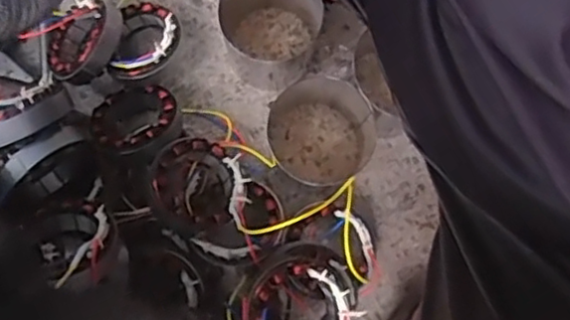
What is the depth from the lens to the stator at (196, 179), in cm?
77.8
